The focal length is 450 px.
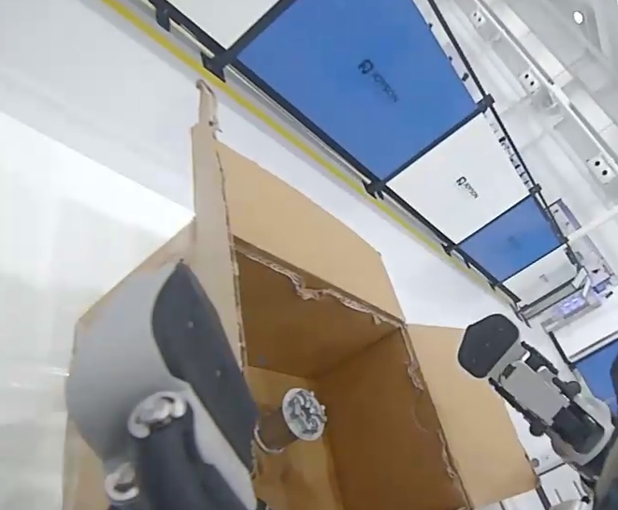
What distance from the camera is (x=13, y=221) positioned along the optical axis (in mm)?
451

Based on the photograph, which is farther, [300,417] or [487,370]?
[300,417]

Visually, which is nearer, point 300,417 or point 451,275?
point 300,417

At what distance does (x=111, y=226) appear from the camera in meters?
0.534

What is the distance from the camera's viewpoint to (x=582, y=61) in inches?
334.96

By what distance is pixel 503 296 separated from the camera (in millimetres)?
5432

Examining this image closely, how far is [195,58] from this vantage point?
2480 mm

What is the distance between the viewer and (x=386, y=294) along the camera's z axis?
0.566 meters

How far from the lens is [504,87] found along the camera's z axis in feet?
27.232

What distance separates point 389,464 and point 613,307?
7348mm

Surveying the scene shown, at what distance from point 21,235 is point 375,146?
2.901 meters

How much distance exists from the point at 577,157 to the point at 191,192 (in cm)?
823.4

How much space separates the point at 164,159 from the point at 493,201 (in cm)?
302.8

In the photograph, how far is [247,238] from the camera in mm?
403

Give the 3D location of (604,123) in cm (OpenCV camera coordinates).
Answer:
(572.0, -266.7, 782.4)

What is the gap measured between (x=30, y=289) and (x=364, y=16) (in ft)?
8.137

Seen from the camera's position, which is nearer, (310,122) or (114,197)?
(114,197)

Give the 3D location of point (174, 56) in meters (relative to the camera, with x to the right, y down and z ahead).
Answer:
(-0.620, -0.929, 2.306)

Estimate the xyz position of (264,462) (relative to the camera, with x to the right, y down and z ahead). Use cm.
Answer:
(-4.8, 21.7, 47.7)

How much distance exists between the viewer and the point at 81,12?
6.277 feet

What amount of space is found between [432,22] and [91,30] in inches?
73.44

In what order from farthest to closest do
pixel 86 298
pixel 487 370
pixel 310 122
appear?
pixel 310 122, pixel 86 298, pixel 487 370

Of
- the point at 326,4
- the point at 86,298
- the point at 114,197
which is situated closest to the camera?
the point at 86,298
